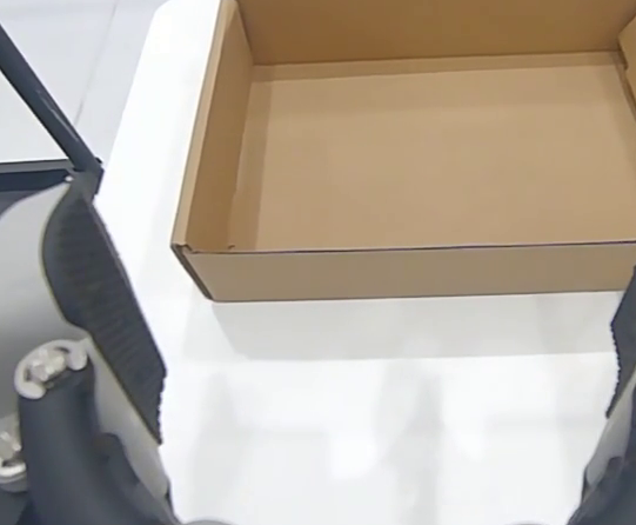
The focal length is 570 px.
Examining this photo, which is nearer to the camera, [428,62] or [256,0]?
[256,0]

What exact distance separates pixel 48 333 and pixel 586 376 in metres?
0.285

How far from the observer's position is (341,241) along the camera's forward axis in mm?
347

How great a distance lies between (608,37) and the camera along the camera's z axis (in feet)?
1.300

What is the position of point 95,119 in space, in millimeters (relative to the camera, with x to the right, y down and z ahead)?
(-416, -267, 1041)

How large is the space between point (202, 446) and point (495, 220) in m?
0.213

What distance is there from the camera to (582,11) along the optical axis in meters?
0.381

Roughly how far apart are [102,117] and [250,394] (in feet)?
2.920

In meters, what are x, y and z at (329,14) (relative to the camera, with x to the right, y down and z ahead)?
(0.008, -0.171, 0.375)

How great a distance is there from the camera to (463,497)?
0.917 feet

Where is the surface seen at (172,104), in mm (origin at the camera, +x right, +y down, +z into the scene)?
(-107, -116, 408)

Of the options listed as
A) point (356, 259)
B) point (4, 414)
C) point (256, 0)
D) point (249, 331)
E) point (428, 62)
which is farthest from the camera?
point (428, 62)

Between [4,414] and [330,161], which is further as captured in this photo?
[330,161]

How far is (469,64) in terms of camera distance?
40.9 centimetres

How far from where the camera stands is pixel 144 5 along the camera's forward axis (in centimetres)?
115.5

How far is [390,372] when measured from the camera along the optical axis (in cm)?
30.9

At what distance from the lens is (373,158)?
14.75 inches

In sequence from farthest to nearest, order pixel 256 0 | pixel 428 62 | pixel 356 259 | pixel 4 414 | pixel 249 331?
1. pixel 428 62
2. pixel 256 0
3. pixel 249 331
4. pixel 356 259
5. pixel 4 414

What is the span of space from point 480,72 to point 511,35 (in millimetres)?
35

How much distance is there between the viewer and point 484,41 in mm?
400

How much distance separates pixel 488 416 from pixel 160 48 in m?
0.355

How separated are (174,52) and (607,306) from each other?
1.163ft

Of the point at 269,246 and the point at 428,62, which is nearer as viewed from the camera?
the point at 269,246
